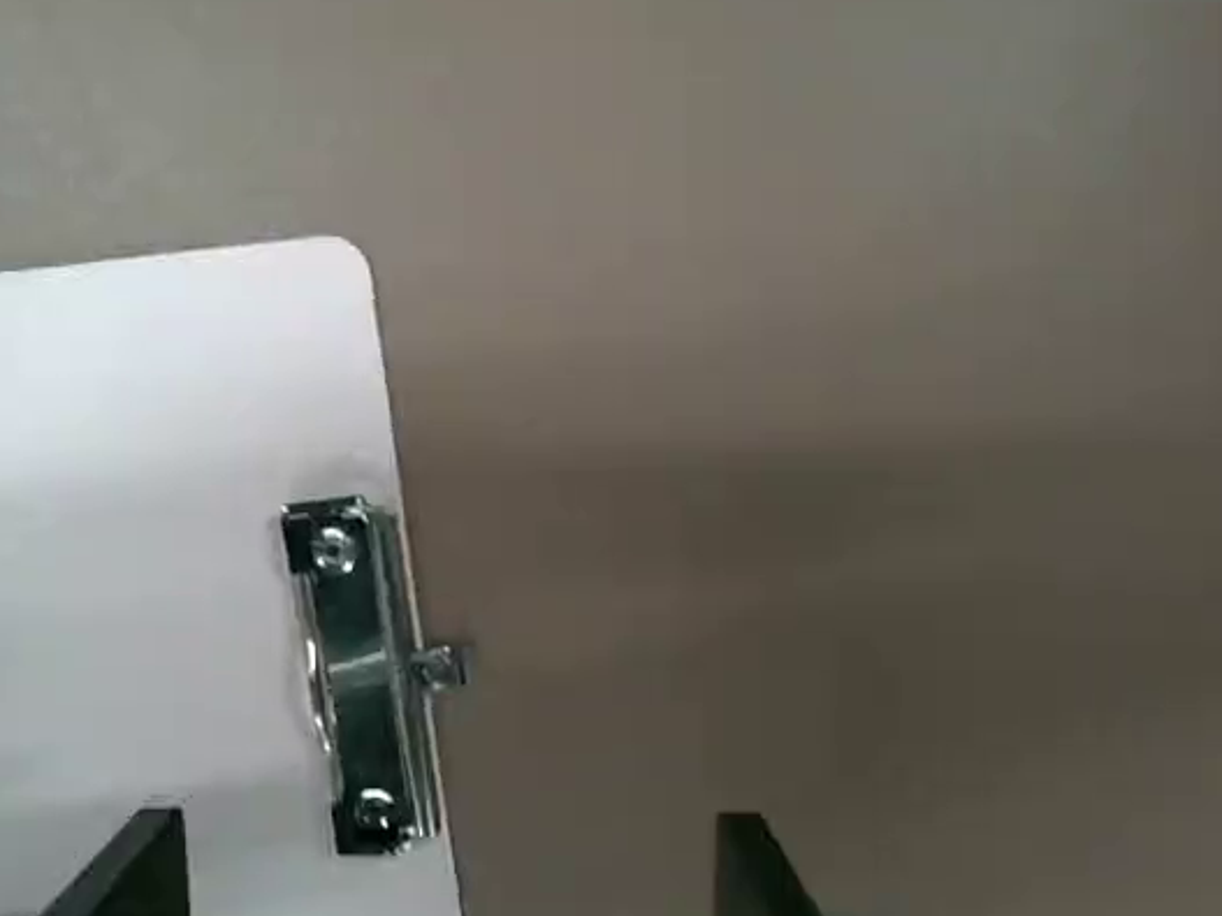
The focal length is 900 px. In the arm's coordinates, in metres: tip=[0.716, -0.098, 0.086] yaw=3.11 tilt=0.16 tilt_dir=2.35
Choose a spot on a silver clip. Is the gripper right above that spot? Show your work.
Silver clip: pixel (369, 671)
Spot straight below the gripper: (442, 655)
Error right in the picture ≈ -0.018 m
Error up in the picture ≈ -0.002 m
Picture right, in the arm's axes = (cos(yaw), sin(yaw)) = (cos(3.11), sin(3.11)) = (-1.000, 0.032)
Picture up, in the arm's axes = (-sin(yaw), cos(yaw)) = (-0.032, -1.000)
Move = error right × picture right + error up × picture up = -0.018 × (-1.000, 0.032) + (-0.002) × (-0.032, -1.000) = (0.018, 0.001) m
New position = tip + move = (0.716, -0.098) + (0.018, 0.001) = (0.734, -0.097) m
Distance to move = √(0.018² + 0.001²) = 0.018 m
Lined up (within 0.02 m)? 0.018 < 0.02, so yes
